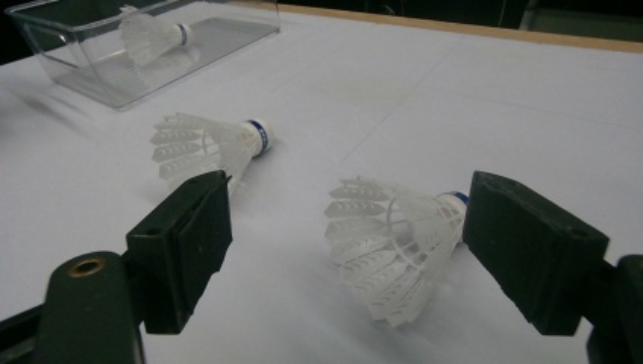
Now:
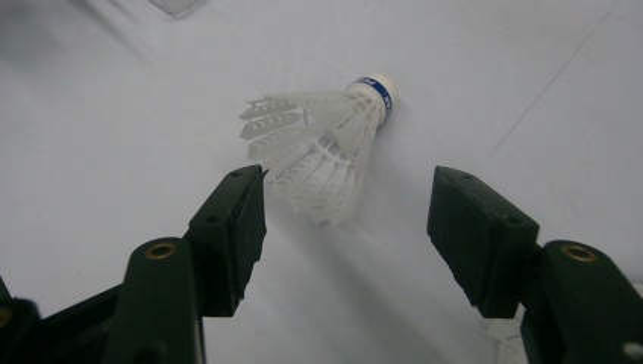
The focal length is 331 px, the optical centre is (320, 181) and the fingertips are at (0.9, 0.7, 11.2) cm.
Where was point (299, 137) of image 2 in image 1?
[200, 162]
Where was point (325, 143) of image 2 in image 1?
[220, 166]
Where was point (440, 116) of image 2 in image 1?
[307, 145]
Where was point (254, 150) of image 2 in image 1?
[164, 171]
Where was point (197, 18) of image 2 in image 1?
[136, 110]
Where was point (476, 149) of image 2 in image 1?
[332, 160]
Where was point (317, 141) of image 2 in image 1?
[215, 165]
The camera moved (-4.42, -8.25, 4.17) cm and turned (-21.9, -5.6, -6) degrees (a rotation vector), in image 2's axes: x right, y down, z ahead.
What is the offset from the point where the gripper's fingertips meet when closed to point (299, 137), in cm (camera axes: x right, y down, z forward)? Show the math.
Match in image 1: (200, 162)
Lens distortion: small
With the camera's turn undone = (200, 162) rotated by (21.9, 5.6, 6) degrees = (235, 16)
Disparity in y = 16 - 137 = -121 px
Pixels from centre = 16 - 181 = -165 px
Depth = (focal length * move down - pixels from centre * move ahead) / disparity = (331 * (-8.25) - (-165) * 4.17) / (-121) = (-2730.75 - (-688.05)) / (-121) = -2042.7 / (-121) = 16.9 cm
Right of the camera = (x - centre x) * depth / focal length = (299 - 320) * 16.9 / 331 = -1.1 cm
Down from the camera = (y - centre y) * depth / focal length = (137 - 181) * 16.9 / 331 = -2.2 cm
Offset = (right, down, depth) - fingertips = (-1.1, -2.2, 16.9) - (0.9, 0.7, 11.2) = (-2.0, -2.9, 5.7) cm
Between the fingers? no
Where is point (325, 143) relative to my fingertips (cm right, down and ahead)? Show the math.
Match in image 1: (220, 166)
Lens distortion: small
With the camera's turn undone = (220, 166) rotated by (21.9, 5.6, 6) degrees = (256, 23)
Disparity in y = 23 - 143 = -120 px
Pixels from centre = 23 - 181 = -158 px
Depth = (focal length * move down - pixels from centre * move ahead) / disparity = (331 * (-8.25) - (-158) * 4.17) / (-120) = (-2730.75 - (-658.86)) / (-120) = -2071.89 / (-120) = 17.3 cm
Right of the camera = (x - centre x) * depth / focal length = (325 - 320) * 17.3 / 331 = 0.3 cm
Down from the camera = (y - centre y) * depth / focal length = (143 - 181) * 17.3 / 331 = -2.0 cm
Offset = (right, down, depth) - fingertips = (0.3, -2.0, 17.3) - (0.9, 0.7, 11.2) = (-0.6, -2.7, 6.1) cm
Between the fingers? no
